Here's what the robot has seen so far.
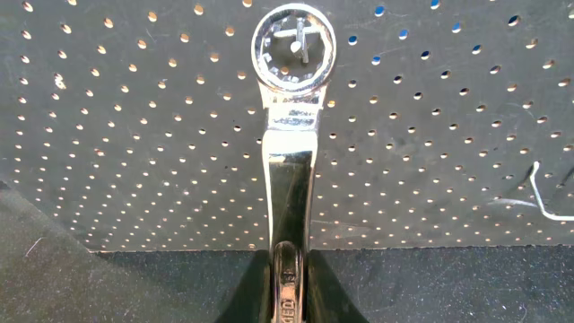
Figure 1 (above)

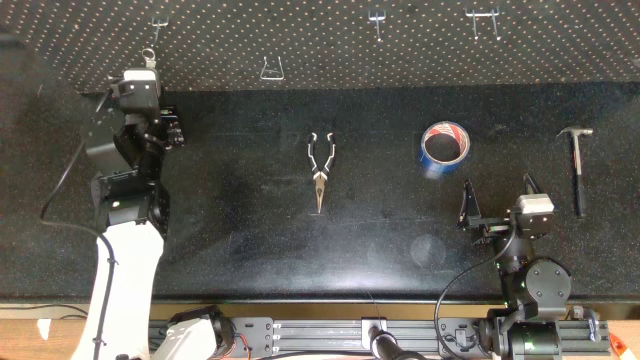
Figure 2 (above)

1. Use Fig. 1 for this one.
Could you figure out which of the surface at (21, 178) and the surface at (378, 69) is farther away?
The surface at (21, 178).
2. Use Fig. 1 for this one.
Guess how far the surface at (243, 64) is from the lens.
Around 168 millimeters.
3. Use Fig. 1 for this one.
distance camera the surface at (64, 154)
Around 233 millimeters.
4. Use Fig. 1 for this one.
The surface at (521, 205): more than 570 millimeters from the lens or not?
No.
